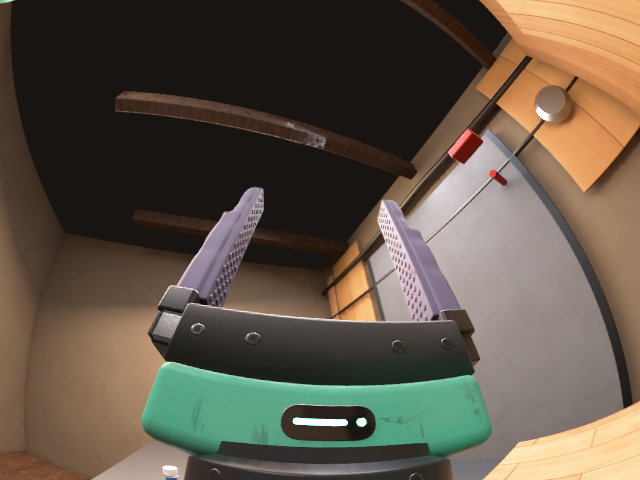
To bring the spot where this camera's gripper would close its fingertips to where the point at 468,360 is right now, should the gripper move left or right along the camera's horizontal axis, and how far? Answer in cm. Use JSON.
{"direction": "right", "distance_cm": 3.9}

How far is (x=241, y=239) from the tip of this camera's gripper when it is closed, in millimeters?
67

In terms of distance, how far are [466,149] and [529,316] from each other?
35.72 inches

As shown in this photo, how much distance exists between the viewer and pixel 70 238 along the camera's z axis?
1934 mm

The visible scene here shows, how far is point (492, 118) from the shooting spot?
1.21m

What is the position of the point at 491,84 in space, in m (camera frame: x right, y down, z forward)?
(1.141, -1.035, 1.118)

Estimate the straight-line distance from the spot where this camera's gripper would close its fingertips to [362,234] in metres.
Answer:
2.43

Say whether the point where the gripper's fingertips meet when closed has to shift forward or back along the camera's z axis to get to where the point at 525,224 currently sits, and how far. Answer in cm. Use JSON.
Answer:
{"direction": "forward", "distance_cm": 79.0}

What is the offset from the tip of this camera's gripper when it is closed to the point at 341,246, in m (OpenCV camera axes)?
(0.238, 0.097, 2.561)

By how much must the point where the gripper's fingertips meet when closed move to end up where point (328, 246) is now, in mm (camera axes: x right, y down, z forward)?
(90, 95, 2481)

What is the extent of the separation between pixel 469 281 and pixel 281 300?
6.959 ft

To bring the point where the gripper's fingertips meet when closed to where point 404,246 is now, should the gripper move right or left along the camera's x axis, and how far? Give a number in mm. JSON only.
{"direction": "right", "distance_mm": 41}

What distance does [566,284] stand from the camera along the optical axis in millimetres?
704

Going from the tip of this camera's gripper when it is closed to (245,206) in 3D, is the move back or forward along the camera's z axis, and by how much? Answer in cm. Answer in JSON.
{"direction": "back", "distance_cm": 3.2}

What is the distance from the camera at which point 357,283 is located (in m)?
2.43

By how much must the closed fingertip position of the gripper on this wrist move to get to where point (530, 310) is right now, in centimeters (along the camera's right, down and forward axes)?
(103.7, 37.2, 69.5)

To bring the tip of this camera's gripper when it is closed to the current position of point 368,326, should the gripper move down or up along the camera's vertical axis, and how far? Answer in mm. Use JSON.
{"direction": "down", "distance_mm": 48}

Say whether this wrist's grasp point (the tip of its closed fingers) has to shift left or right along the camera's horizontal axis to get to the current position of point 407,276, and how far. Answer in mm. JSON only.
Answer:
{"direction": "right", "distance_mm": 40}

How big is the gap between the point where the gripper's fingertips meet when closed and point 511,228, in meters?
1.34

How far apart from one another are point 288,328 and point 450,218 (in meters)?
1.64
